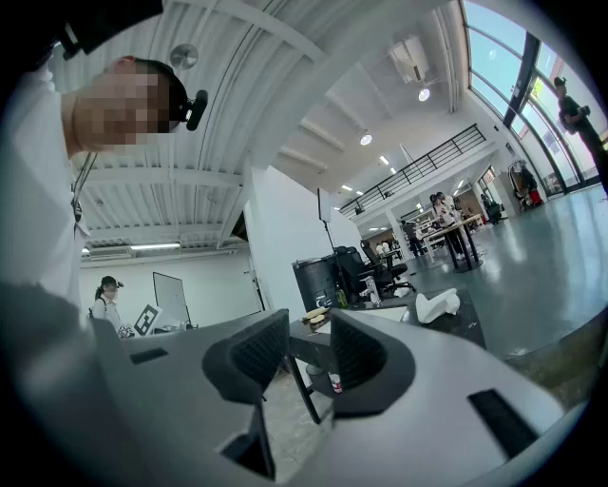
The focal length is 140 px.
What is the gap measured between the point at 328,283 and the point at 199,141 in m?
2.591

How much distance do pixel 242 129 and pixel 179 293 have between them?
3344mm

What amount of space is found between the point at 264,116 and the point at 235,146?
58.8cm

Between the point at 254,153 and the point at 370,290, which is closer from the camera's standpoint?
the point at 370,290

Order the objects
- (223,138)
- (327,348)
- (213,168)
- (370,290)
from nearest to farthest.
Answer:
(327,348) → (370,290) → (223,138) → (213,168)

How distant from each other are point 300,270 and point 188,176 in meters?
2.136

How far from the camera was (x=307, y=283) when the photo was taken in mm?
1908

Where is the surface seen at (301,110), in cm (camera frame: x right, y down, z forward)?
(-3.6, -140.0, 124.4)

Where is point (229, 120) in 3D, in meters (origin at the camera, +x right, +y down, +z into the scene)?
(-0.878, -1.395, 1.267)

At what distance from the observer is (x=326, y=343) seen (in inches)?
21.50

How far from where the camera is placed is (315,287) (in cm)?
192.4

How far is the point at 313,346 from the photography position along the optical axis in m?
0.599

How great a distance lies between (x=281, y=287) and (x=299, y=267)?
438mm

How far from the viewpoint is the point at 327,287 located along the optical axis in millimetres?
1998

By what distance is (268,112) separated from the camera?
4.392 ft

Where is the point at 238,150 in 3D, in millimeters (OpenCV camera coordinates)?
(-937, -1272, 1745)

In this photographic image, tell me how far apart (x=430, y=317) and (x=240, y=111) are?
2279 mm

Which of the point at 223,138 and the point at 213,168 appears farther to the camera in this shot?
the point at 213,168

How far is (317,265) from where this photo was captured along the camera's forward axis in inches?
81.30

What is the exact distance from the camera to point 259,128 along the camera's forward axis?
153.2 cm

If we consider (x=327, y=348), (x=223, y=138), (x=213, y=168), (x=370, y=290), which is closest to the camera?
(x=327, y=348)

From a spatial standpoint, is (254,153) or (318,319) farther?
(254,153)

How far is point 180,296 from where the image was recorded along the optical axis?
242.1 cm
